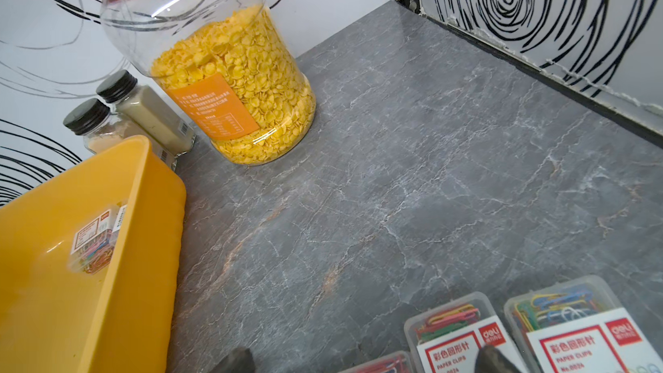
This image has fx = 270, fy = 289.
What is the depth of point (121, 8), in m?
0.203
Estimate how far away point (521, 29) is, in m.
0.320
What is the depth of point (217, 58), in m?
0.229
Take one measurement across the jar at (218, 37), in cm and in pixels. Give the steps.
True size ≈ 12.0 cm
Opposite edges: (149, 75), (268, 10)
Apparent size = √((268 − 149)² + (75 − 10)²) = 136 px
